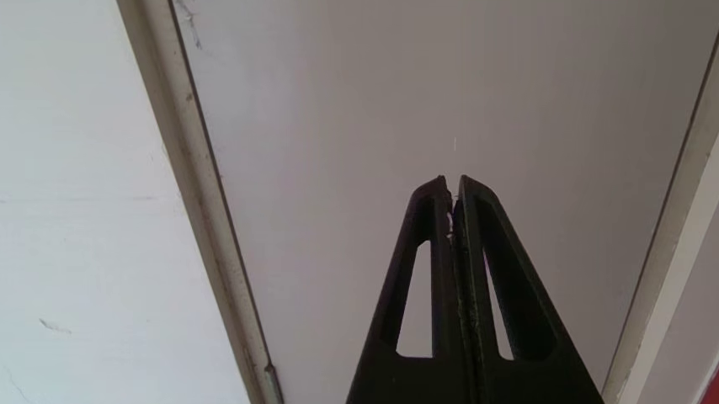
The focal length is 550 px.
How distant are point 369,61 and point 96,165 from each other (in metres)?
0.31

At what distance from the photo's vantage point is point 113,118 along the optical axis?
1.875 ft

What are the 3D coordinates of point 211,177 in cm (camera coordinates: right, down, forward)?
(-16.6, -2.8, 64.0)

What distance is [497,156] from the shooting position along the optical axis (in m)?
0.60

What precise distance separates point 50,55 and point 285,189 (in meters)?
0.26

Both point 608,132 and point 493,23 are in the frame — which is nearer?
point 493,23

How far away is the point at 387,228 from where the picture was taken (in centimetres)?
66.6

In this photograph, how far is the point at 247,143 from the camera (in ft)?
2.00

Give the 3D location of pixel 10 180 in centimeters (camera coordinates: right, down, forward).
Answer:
(-38.1, -2.3, 63.2)

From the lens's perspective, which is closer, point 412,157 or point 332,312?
point 412,157

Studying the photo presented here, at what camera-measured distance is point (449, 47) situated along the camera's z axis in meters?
0.53

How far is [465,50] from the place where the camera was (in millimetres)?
529

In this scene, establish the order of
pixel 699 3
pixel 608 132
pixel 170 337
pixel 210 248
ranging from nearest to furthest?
pixel 699 3 < pixel 608 132 < pixel 210 248 < pixel 170 337

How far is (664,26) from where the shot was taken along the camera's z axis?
1.638 ft

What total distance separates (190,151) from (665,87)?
0.51 meters

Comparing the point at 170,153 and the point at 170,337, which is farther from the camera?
the point at 170,337

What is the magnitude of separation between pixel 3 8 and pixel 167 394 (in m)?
0.58

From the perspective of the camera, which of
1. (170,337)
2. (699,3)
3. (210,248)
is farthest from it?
(170,337)

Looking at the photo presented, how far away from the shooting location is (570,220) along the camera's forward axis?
0.64 m

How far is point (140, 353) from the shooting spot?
2.620 feet

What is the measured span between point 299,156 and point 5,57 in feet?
0.94

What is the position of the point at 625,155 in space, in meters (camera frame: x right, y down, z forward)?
(0.295, -0.052, 0.582)

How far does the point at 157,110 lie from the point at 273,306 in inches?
12.50
